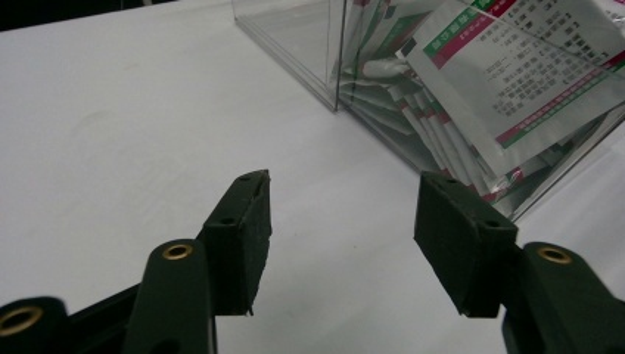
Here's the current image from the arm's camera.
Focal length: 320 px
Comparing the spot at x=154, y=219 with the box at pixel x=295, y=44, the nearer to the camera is the spot at x=154, y=219.
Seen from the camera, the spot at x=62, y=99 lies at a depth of 24.6 centimeters.
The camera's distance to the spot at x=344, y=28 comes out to 19.1 centimeters.
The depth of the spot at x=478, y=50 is 14.5 centimeters.
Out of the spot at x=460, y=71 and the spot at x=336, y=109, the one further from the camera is the spot at x=336, y=109.
